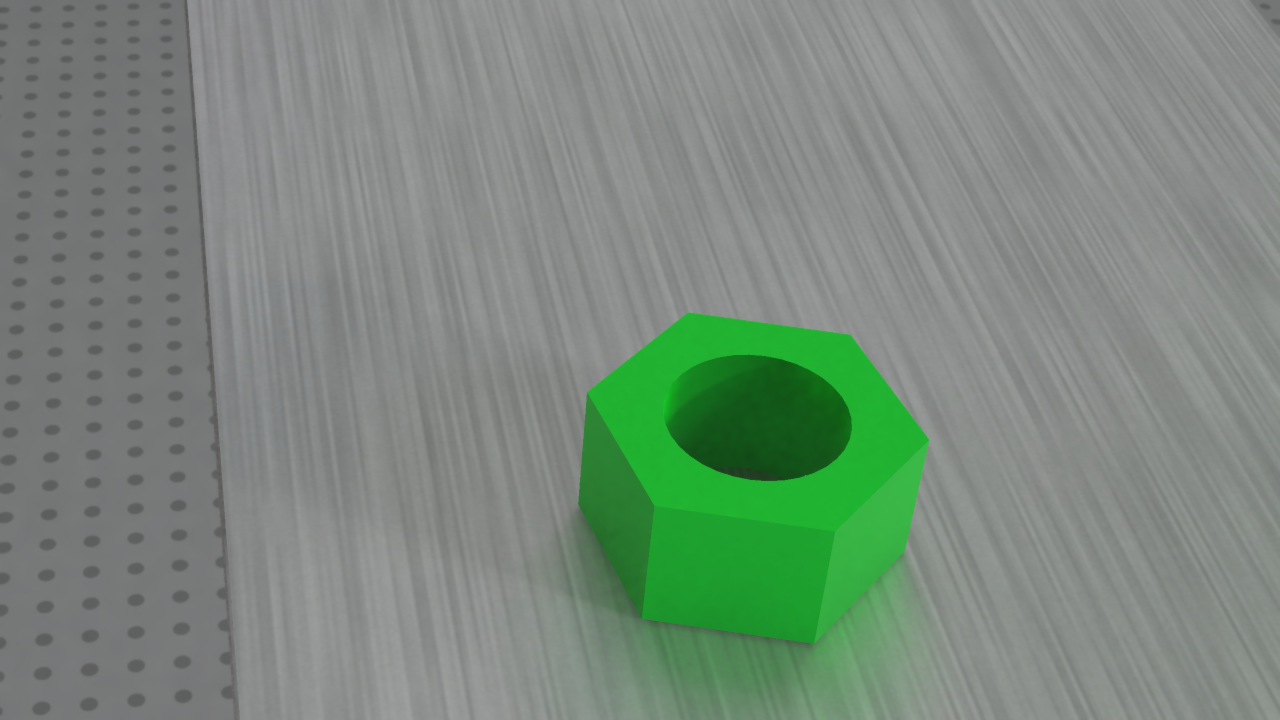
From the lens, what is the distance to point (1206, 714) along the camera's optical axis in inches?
10.61

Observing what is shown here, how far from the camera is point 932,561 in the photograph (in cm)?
28.7

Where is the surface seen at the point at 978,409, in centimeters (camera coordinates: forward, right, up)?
(31.1, 4.9, -0.7)

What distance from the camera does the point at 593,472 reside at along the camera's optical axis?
0.921 ft

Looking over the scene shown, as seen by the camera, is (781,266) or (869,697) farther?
(781,266)

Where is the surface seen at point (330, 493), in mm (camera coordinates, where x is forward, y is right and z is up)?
(288, -42, -18)

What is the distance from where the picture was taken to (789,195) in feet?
1.15

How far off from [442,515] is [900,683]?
0.212 ft

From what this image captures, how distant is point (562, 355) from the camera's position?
31.4cm

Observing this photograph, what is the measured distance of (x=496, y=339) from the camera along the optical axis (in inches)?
12.41

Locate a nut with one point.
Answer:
(740, 528)

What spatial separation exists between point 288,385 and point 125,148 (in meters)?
2.34

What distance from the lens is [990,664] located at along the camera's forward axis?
27.3 centimetres

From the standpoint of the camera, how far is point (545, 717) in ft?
0.86

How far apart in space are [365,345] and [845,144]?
96mm

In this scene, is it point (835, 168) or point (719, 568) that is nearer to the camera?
point (719, 568)

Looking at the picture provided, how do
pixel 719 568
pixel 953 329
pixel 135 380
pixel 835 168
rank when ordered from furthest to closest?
1. pixel 135 380
2. pixel 835 168
3. pixel 953 329
4. pixel 719 568

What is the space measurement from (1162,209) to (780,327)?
95 mm
